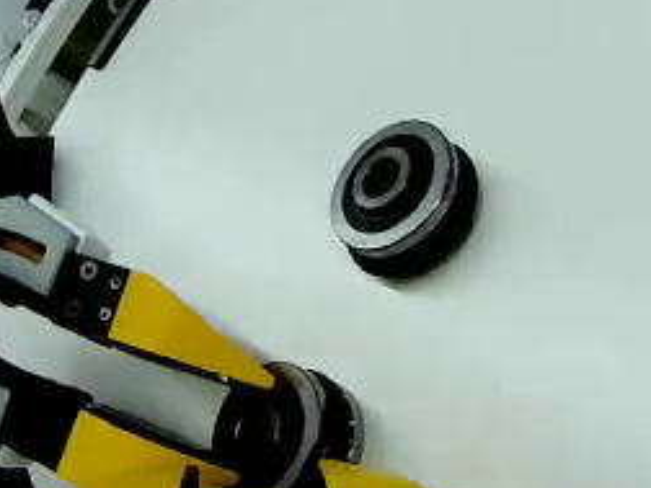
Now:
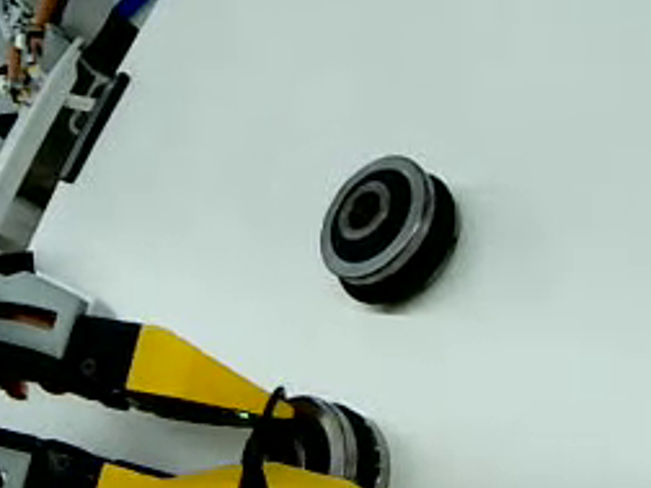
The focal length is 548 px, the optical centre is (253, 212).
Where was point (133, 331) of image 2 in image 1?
[121, 276]
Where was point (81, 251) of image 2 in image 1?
[101, 143]
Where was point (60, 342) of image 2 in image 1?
[47, 278]
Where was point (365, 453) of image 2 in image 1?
[343, 429]
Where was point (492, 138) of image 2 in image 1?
[530, 118]
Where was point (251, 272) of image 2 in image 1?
[264, 204]
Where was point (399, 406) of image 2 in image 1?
[385, 384]
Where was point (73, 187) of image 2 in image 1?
[100, 75]
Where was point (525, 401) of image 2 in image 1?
[508, 414]
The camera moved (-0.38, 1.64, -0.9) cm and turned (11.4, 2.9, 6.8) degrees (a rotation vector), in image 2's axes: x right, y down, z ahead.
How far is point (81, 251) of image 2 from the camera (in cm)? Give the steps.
In image 1: (101, 143)
Lens distortion: small
With the camera's turn undone = (101, 143) rotated by (-11.4, -2.9, -6.8) degrees = (70, 272)
Parallax in y = 272 - 251 = 21 px
Pixels from centre = 272 - 212 = 60 px
Depth = (focal length * move down - pixels from centre * move ahead) / parallax = (548 * 1.64 - 60 * (-0.9)) / 21 = (898.72 - (-54)) / 21 = 952.72 / 21 = 45.4 cm
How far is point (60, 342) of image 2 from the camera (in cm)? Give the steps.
In image 1: (47, 278)
Lens distortion: too large to triangulate
Depth by eye ≈ 15.2 cm
